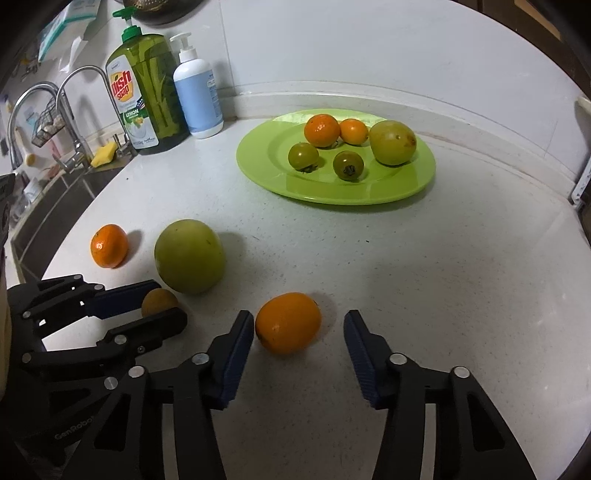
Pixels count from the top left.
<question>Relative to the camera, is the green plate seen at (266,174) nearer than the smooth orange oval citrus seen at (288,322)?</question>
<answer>No</answer>
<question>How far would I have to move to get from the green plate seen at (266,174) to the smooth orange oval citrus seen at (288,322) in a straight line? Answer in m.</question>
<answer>0.144 m</answer>
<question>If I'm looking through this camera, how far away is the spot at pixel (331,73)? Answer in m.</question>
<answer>0.261 m</answer>
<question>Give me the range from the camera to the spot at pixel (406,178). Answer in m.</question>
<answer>0.187 m</answer>
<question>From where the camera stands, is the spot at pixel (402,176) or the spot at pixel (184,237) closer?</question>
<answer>The spot at pixel (184,237)</answer>
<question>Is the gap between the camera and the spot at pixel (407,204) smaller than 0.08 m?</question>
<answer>No</answer>
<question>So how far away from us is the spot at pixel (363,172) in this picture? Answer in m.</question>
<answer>0.211 m</answer>
